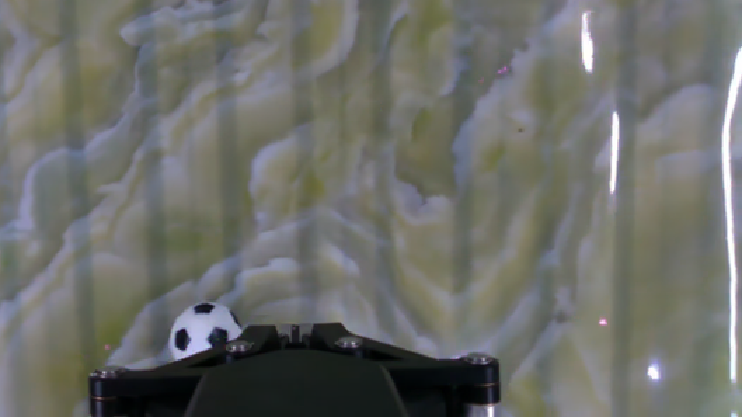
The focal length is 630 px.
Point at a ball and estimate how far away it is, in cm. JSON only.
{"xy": [206, 326], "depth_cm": 31.4}
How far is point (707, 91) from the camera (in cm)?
31.0
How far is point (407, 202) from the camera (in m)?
0.325
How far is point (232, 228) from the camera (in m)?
0.332
